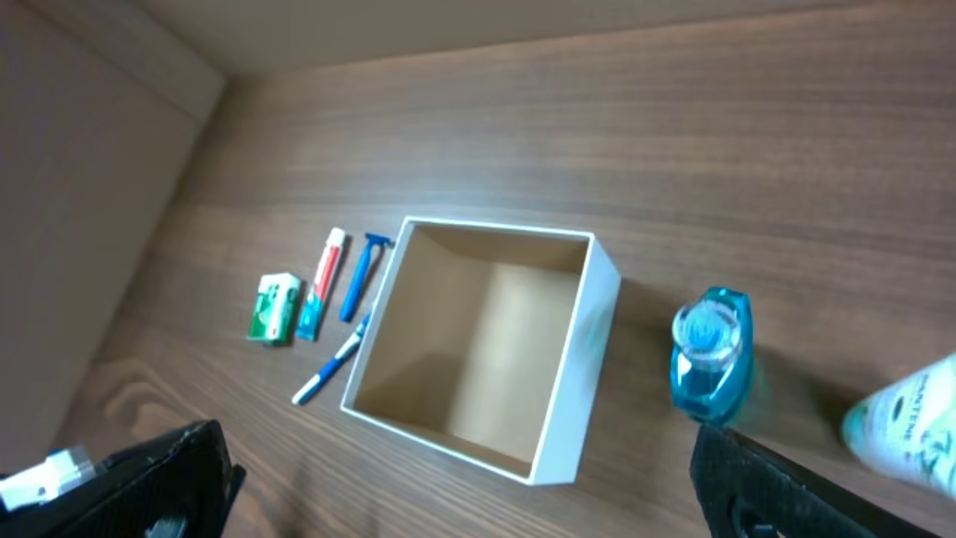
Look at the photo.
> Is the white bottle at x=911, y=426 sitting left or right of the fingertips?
right
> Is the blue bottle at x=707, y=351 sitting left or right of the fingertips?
right
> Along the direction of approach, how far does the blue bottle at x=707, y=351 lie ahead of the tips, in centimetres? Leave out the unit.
13
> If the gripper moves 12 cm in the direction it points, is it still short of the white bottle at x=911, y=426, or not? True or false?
False.
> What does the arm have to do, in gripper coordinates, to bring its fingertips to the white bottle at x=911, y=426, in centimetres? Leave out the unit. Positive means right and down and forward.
(20, 8, 10)
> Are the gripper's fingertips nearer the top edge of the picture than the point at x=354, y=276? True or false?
False.
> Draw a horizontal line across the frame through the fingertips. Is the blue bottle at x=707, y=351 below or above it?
Above.
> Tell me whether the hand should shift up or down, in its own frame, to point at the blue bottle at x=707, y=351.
down
